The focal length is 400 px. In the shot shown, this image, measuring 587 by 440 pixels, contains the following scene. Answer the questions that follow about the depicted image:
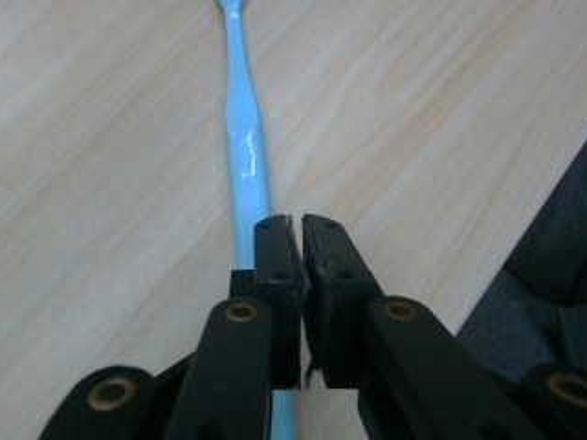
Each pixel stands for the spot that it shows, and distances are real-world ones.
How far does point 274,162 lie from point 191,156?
1.10 inches

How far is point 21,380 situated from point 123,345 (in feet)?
0.106

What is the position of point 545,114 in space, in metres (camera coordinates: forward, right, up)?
(0.145, 0.088, 0.037)

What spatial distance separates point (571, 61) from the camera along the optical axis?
15.1 cm

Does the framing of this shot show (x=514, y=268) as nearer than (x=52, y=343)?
No

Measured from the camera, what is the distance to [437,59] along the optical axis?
14.8 centimetres

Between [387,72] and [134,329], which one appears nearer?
[134,329]

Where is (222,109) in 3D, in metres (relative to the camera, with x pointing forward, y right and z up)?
(0.138, -0.025, 0.039)

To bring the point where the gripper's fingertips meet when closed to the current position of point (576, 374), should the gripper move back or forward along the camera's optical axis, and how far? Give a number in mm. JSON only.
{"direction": "back", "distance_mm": 55}

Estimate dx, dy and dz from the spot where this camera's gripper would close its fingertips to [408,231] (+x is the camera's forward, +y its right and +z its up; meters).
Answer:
(0.018, 0.036, 0.004)

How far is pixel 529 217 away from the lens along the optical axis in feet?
0.445

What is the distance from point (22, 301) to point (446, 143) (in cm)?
14.8

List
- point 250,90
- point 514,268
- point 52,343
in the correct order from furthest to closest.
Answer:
point 514,268, point 250,90, point 52,343

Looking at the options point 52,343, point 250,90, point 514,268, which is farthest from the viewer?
point 514,268

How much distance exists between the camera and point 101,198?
0.128 metres

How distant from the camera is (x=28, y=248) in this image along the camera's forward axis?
0.401 ft

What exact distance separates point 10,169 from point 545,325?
0.874ft

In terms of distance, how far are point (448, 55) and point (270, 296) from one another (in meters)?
0.121

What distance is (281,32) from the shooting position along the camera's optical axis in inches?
5.77

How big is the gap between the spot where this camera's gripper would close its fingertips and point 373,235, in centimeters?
3.0

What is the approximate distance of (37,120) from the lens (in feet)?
0.436

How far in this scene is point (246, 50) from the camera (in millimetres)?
144

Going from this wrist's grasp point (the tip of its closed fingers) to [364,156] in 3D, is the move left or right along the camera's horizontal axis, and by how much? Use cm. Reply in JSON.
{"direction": "right", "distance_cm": 2.3}

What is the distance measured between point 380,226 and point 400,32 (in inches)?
2.93

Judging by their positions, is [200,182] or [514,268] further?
[514,268]

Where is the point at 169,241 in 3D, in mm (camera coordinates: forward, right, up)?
(126, -40, -7)

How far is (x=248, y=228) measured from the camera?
0.127 meters
